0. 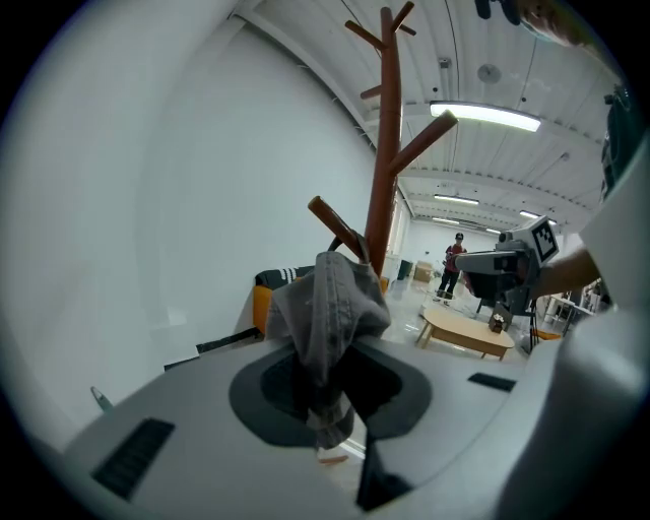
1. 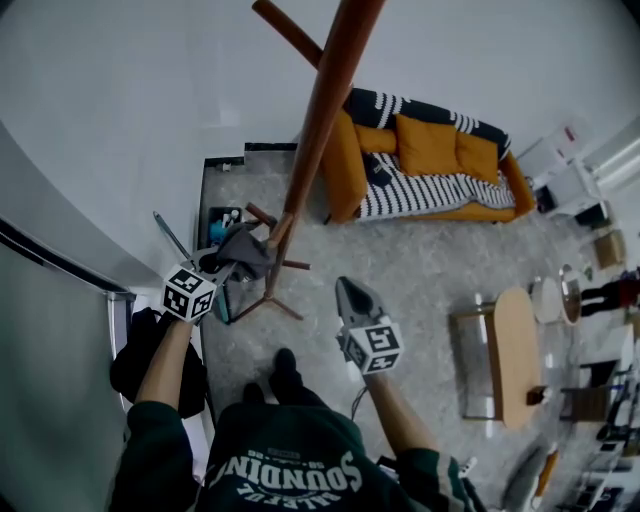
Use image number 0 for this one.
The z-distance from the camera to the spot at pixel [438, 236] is 463cm.
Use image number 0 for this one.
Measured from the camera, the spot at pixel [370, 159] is 215cm away.
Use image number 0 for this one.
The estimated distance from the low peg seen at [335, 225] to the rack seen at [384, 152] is 12cm.
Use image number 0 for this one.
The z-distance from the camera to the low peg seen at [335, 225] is 17cm.
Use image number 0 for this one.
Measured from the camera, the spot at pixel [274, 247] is 128cm away.
